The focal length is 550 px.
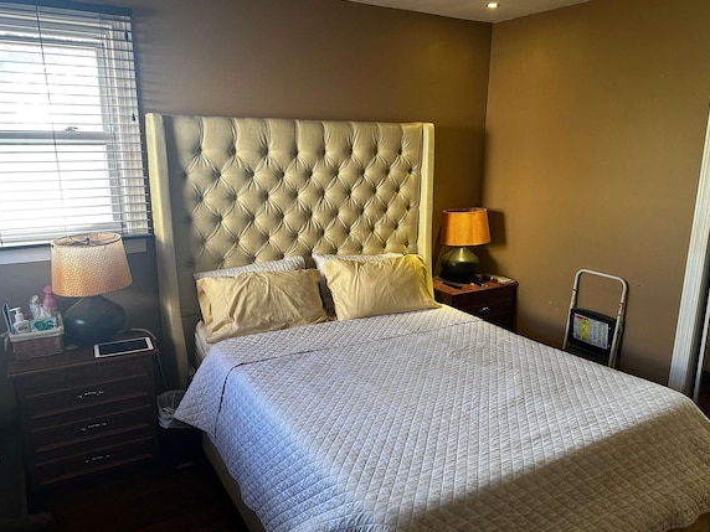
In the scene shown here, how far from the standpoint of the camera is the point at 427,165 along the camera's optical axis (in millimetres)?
3471

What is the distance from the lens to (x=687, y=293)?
2822mm

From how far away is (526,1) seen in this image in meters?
3.16

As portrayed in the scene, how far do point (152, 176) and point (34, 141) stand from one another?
516mm

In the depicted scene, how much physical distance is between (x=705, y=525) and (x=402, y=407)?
3.84ft

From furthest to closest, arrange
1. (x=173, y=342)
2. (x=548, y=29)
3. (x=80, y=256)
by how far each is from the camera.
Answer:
(x=548, y=29)
(x=173, y=342)
(x=80, y=256)

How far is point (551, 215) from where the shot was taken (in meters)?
3.48

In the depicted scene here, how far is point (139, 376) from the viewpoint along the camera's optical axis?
98.8 inches

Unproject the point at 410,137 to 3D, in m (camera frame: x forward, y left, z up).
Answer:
(3.41, -0.34, 0.79)

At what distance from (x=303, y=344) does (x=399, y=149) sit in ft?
4.79

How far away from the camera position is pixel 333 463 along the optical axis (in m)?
1.63

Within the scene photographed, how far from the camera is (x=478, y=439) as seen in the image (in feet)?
5.75

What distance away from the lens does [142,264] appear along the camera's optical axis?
9.39 feet

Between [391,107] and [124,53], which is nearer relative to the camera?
[124,53]

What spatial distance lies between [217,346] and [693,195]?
2450mm

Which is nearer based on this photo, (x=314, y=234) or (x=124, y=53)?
(x=124, y=53)

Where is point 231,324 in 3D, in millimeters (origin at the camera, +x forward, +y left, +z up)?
(2658, 594, -281)

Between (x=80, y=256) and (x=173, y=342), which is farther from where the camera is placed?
(x=173, y=342)

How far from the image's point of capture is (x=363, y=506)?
1.45 meters

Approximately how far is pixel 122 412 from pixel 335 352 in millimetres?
1013

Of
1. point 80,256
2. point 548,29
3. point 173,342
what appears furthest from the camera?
point 548,29

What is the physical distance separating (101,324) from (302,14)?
192 cm

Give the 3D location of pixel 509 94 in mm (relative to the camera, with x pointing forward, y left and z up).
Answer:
(3675, -1026, 1136)
